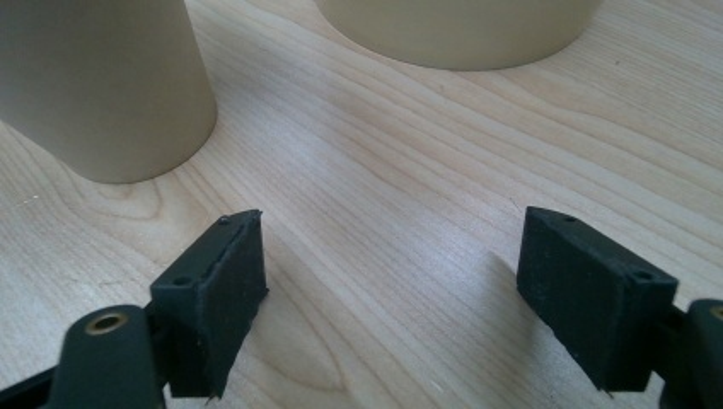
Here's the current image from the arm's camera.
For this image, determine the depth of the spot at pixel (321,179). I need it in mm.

121 millimetres

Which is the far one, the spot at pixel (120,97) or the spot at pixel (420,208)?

The spot at pixel (420,208)

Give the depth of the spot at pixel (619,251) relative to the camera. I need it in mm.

66 millimetres

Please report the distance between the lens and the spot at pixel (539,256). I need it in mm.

82 millimetres

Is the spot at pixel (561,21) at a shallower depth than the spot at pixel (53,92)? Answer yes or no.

No

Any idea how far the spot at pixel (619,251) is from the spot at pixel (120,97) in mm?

118 millimetres

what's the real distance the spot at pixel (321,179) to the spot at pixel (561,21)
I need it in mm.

106 millimetres

